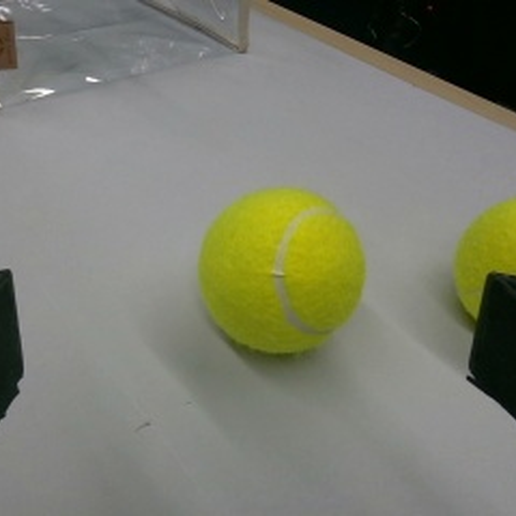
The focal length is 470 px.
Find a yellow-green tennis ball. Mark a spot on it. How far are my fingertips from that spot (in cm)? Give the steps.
Where the fingertips would meet: pixel (242, 284), depth ≈ 11.2 cm
Yellow-green tennis ball: pixel (280, 252), depth ≈ 16.3 cm
Ahead = object depth − fingertip depth = 16.3 − 11.2 = 5.1 cm
Right of the fingertips ≈ 1.7 cm
Down from the fingertips ≈ -0.8 cm
Distance = √(ahead² + right² + down²) = √(5.1² + 1.7² + (-0.8)²) = 5.4 cm
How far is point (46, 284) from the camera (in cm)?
21.8
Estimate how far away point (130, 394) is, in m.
0.183
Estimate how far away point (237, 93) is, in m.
0.378
